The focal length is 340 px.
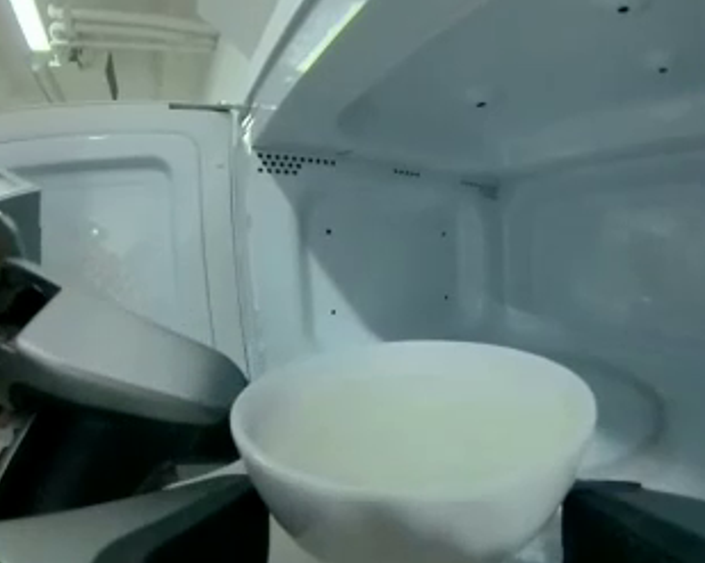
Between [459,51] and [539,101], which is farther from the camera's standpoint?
[539,101]

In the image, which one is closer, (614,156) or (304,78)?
(304,78)

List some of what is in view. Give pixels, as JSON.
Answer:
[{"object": "glass turntable", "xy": [646, 420]}]

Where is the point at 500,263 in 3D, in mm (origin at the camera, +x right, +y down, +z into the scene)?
(155, -21, 340)

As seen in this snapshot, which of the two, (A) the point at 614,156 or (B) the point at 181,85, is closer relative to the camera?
(A) the point at 614,156

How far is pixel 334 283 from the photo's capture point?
0.273m

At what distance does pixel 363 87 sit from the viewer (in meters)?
0.156

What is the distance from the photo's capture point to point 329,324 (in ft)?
0.881

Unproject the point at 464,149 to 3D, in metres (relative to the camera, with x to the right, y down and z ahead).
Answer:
(0.089, -0.111, 0.266)

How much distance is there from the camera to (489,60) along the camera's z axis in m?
0.150

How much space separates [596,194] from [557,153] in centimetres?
5.0

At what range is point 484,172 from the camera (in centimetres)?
30.9

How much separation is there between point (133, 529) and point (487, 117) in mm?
266

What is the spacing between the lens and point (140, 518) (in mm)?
52

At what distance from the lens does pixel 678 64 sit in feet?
0.373

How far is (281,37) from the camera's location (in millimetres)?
154

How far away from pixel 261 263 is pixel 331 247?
0.061 meters

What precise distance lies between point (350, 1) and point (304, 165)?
0.144 meters
